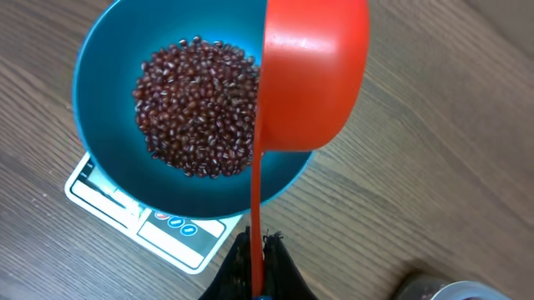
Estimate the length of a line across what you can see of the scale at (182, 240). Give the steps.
Physical span ≈ 15.5 cm
Opposite edges: (65, 184), (220, 246)
Span in the image = √((220 − 65)² + (246 − 184)²) = 167 px
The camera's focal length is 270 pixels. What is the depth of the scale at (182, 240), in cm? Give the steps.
Distance from the camera = focal length × physical span ÷ span in the image = 270 × 15.5 ÷ 167 = 25.1 cm
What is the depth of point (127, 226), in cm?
25.3
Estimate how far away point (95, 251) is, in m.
0.264
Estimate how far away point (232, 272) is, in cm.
6.6
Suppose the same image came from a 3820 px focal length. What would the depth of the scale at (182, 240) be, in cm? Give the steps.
Distance from the camera = focal length × physical span ÷ span in the image = 3820 × 15.5 ÷ 167 = 354.6 cm
